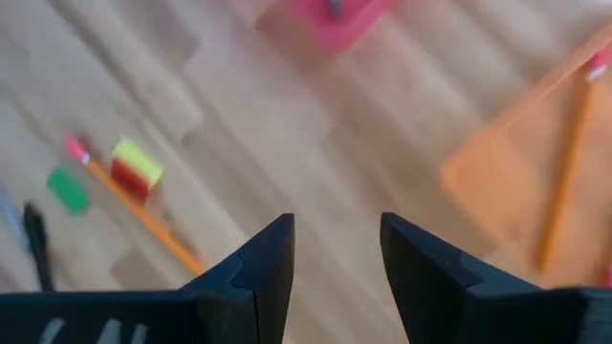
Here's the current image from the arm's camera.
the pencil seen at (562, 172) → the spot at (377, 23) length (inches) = 7.8
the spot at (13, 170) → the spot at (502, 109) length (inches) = 17.8
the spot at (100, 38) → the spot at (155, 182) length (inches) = 5.6
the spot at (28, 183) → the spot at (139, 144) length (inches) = 4.7
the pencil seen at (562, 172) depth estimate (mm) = 255
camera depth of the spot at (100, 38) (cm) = 28.2
